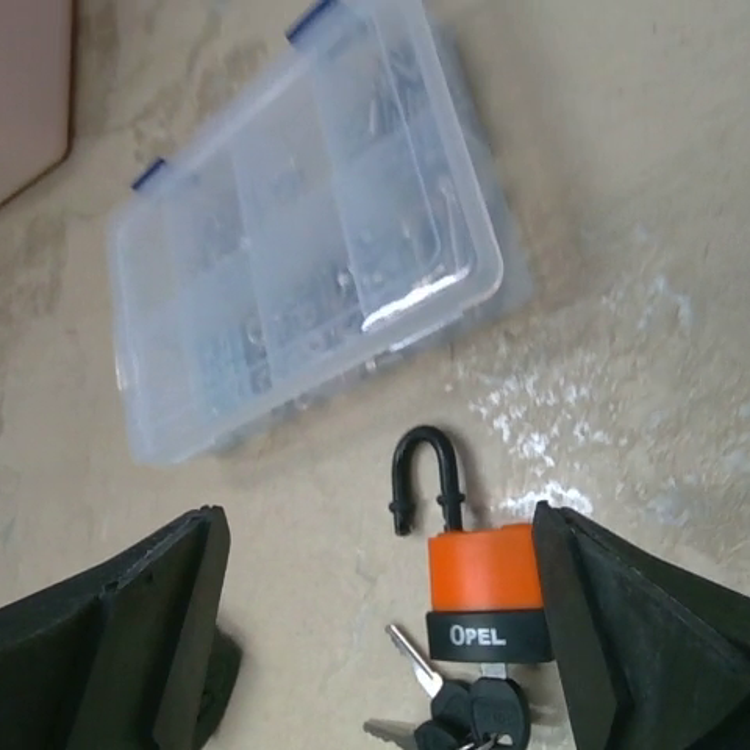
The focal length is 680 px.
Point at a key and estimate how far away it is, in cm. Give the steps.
Position in the image: (500, 707)
Edges: (472, 713), (530, 713)
Span in pixels = 530 - 472 = 58 px
True span ≈ 2.0 cm
Depth = focal length · true span / span in pixels = 680 · 2.0 / 58 = 23.4 cm
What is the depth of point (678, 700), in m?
0.08
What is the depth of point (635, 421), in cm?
21.6
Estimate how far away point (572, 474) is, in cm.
22.7
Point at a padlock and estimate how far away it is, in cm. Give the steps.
Position in the image: (486, 621)
Edges: (434, 426), (501, 662)
Span in pixels = √((501 - 434)² + (662 - 426)²) = 245 px
True span ≈ 8.5 cm
Depth = focal length · true span / span in pixels = 680 · 8.5 / 245 = 23.6 cm
